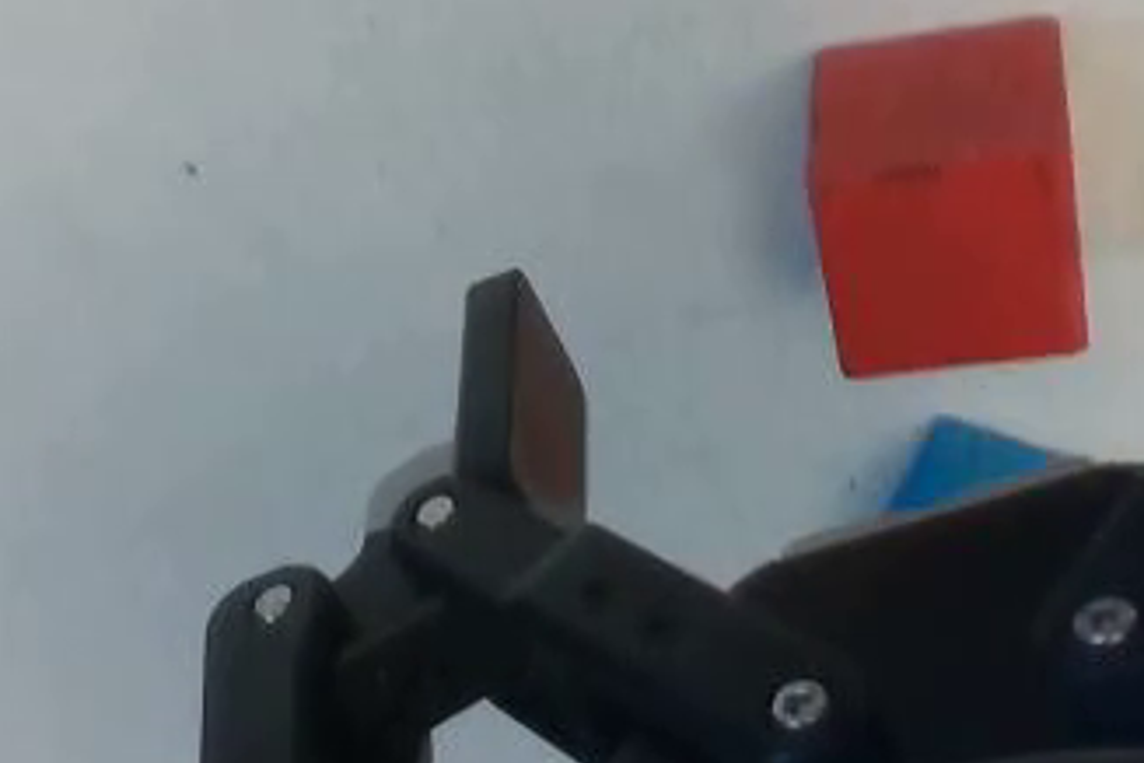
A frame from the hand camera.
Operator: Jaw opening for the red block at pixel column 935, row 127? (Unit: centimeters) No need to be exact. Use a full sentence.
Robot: To grasp the red block at pixel column 935, row 127, the gripper must open about 5 centimeters.
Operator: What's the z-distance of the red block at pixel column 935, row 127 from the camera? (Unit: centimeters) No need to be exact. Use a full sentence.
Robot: The camera is separated from the red block at pixel column 935, row 127 by 40 centimeters.
